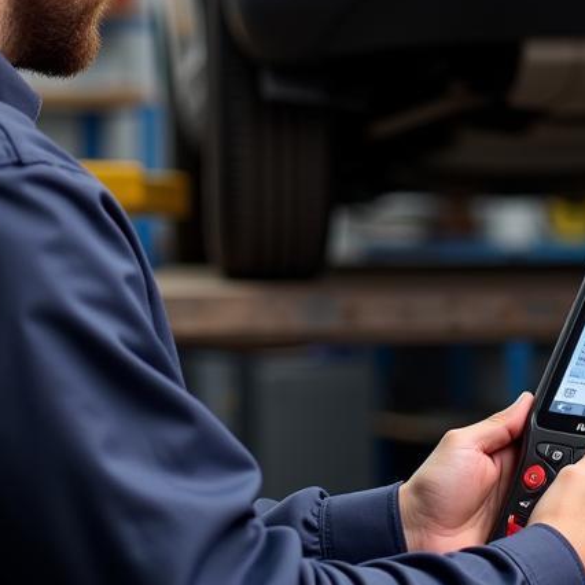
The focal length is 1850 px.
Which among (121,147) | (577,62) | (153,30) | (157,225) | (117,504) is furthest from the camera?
(121,147)

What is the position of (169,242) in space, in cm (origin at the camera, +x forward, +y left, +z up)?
(439, 29, 12)

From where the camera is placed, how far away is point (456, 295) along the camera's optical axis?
107 inches

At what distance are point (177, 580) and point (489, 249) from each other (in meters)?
6.92

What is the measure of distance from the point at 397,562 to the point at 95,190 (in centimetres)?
30

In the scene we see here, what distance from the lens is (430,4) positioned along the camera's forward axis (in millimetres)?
2542

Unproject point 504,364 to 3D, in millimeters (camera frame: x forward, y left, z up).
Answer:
(7635, -875, -296)

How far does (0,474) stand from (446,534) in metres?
0.53

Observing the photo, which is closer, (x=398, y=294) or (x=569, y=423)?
(x=569, y=423)

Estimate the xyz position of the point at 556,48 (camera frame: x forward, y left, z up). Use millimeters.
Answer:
(2579, -372, 343)

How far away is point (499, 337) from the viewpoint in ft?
8.89

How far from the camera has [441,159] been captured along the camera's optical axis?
364cm

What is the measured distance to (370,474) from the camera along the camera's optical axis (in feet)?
25.9

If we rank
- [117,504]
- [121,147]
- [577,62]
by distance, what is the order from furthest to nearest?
1. [121,147]
2. [577,62]
3. [117,504]

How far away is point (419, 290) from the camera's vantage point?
2735mm

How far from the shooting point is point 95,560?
3.29ft

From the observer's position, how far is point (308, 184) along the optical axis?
2.80 m

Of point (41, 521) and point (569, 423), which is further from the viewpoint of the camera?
point (569, 423)

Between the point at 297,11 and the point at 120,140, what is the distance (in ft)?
26.8

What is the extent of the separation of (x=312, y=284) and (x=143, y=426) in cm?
176

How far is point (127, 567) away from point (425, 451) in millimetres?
6690

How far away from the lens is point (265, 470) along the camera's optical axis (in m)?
7.51

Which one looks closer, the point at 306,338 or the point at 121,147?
the point at 306,338
